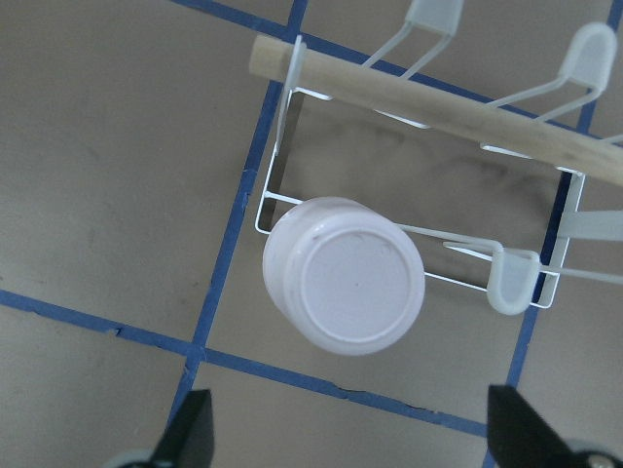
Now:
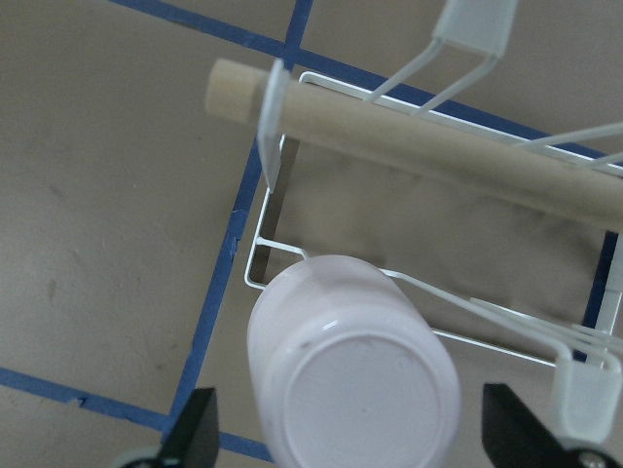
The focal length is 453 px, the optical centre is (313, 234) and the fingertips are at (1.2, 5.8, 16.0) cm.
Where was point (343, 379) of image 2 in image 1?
[342, 262]
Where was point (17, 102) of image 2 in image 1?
[57, 76]
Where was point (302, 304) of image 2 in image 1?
[311, 217]
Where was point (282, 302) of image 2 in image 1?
[295, 222]
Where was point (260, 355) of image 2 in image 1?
[280, 257]
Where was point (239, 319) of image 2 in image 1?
[250, 261]
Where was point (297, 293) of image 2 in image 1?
[306, 214]
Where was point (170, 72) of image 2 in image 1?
[189, 49]
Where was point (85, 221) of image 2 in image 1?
[118, 179]
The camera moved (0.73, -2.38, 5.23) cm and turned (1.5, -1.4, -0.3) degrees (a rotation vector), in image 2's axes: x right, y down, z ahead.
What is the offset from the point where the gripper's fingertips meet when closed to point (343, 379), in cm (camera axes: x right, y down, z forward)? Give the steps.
Same point in image 1: (342, 262)
Lens distortion: small
Without the rotation = (342, 262) rotated by (-1.5, 1.4, 0.3) degrees = (353, 274)
Disparity in y = 274 - 379 = -105 px
Pixels from centre = 274 - 234 = 40 px
Depth = (focal length * move down - pixels from centre * move ahead) / disparity = (453 * (-2.38) - 40 * 5.23) / (-105) = (-1078.14 - 209.2) / (-105) = -1287.34 / (-105) = 12.3 cm
Right of the camera = (x - centre x) * depth / focal length = (343 - 313) * 12.3 / 453 = 0.8 cm
Down from the camera = (y - centre y) * depth / focal length = (379 - 234) * 12.3 / 453 = 3.9 cm
From the fingertips = (right, down, depth) - fingertips = (0.8, 3.9, 12.3) - (1.2, 5.8, 16.0) = (-0.4, -1.9, -3.7) cm
Is that point where the fingertips would close? no
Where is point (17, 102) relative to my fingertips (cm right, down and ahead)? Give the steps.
Same point in image 1: (57, 76)
Lens distortion: small
Without the rotation = (57, 76) rotated by (-1.5, 1.4, 0.3) degrees = (74, 90)
Disparity in x = 74 - 17 = 57 px
Pixels from centre = 74 - 313 = -239 px
Depth = (focal length * move right - pixels from centre * move ahead) / disparity = (453 * 0.73 - (-239) * 5.23) / 57 = (330.69 - (-1249.97)) / 57 = 1580.66 / 57 = 27.7 cm
Right of the camera = (x - centre x) * depth / focal length = (17 - 313) * 27.7 / 453 = -18.1 cm
Down from the camera = (y - centre y) * depth / focal length = (102 - 234) * 27.7 / 453 = -8.1 cm
From the fingertips = (right, down, depth) - fingertips = (-18.1, -8.1, 27.7) - (1.2, 5.8, 16.0) = (-19.3, -13.9, 11.7) cm
Is that point where the fingertips would close? no
